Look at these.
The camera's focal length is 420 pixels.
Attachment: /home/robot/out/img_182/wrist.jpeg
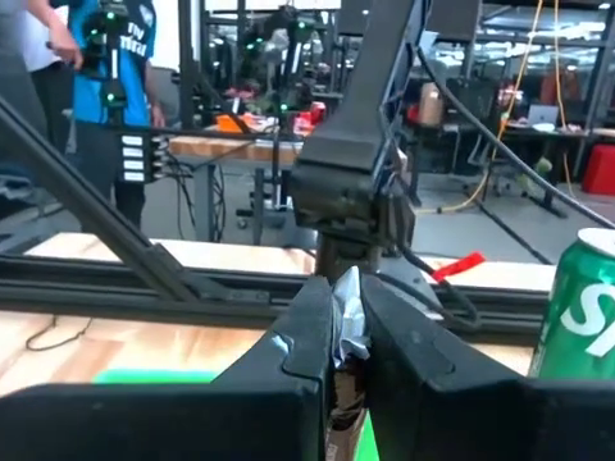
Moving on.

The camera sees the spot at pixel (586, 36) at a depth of four hundred five centimetres.
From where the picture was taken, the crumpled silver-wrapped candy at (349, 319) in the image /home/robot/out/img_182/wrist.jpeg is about nine centimetres away.
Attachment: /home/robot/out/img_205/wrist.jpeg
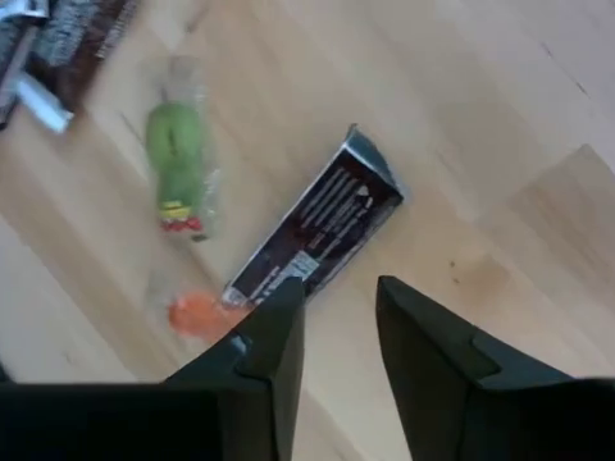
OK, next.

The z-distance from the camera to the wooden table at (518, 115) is thirteen centimetres.
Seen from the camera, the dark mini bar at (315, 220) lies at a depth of fifteen centimetres.
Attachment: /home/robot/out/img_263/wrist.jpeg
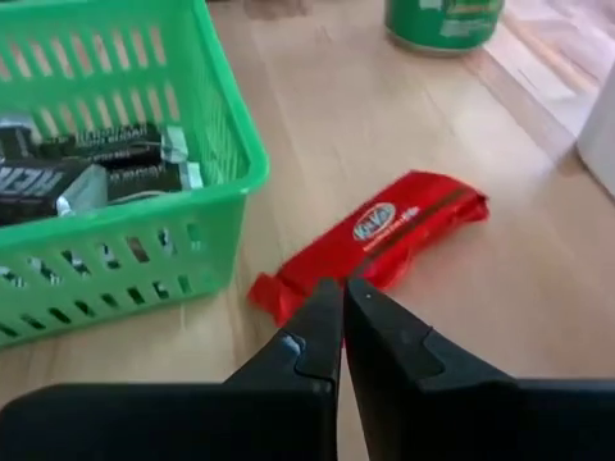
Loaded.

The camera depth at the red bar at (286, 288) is thirteen centimetres.
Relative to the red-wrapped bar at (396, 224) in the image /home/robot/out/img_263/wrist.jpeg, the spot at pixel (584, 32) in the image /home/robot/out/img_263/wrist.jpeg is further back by thirteen centimetres.
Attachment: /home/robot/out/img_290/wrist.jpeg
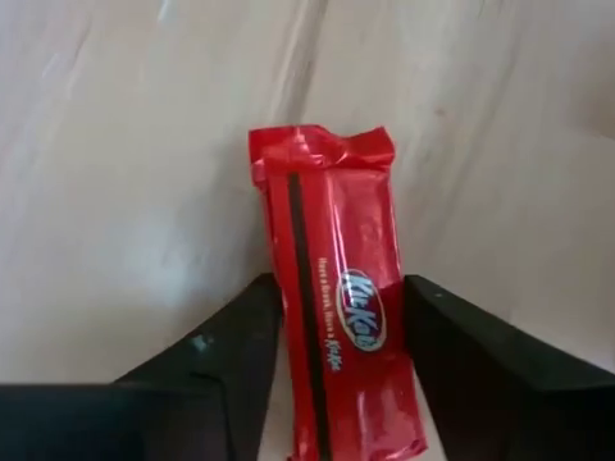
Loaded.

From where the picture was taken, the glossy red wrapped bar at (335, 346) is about nine centimetres away.
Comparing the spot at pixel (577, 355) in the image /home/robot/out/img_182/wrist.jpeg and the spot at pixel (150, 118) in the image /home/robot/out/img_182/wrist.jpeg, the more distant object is the spot at pixel (150, 118) in the image /home/robot/out/img_182/wrist.jpeg.
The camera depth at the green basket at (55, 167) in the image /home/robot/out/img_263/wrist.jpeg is thirteen centimetres.
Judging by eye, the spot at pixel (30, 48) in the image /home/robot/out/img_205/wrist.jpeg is seventeen centimetres from the camera.
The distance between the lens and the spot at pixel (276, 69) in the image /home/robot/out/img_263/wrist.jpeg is twenty-two centimetres.
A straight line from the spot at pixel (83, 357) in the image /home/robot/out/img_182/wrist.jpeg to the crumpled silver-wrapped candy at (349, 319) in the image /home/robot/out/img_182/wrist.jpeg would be twenty-nine centimetres long.
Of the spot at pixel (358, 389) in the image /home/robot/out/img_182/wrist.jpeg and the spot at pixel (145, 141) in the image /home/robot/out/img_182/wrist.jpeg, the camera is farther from the spot at pixel (145, 141) in the image /home/robot/out/img_182/wrist.jpeg.
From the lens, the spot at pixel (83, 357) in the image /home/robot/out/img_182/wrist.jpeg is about thirty-one centimetres away.
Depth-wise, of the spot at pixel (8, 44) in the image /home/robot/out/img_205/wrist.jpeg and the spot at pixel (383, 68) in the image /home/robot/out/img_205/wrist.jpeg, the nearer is the spot at pixel (383, 68) in the image /home/robot/out/img_205/wrist.jpeg.
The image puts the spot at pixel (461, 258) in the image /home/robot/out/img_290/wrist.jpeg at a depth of eleven centimetres.
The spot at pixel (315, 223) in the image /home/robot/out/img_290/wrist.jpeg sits nine centimetres from the camera.
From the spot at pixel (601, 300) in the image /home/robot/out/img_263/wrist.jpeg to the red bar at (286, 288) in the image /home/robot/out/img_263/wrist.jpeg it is eleven centimetres.
